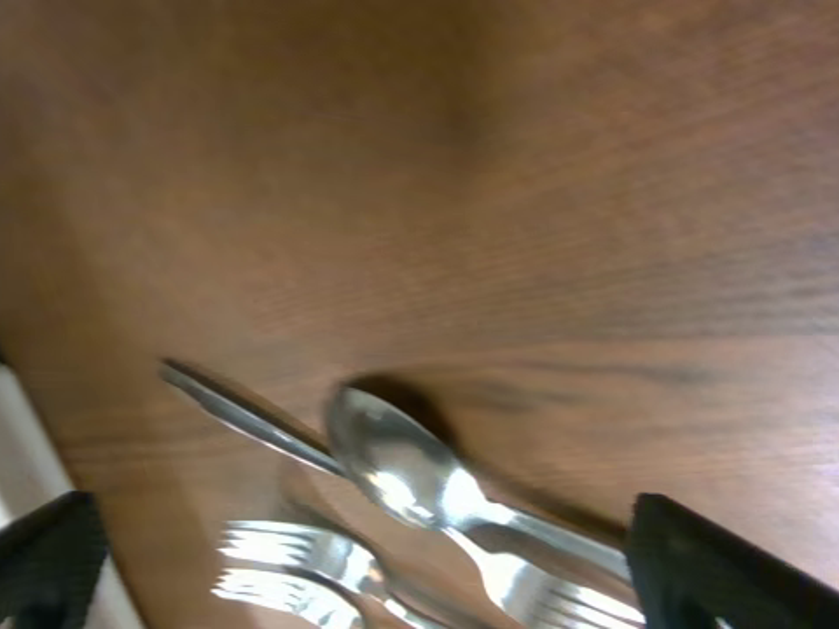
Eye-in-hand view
Centering the claw on the fork at (285, 593) means moving it 3.4 centimetres left and 14.9 centimetres down.
Measured at the fingertips, my distance to the spoon at (402, 465) is 10.8 centimetres.
The fork at (285, 593) has a depth from the camera of 25.4 centimetres.
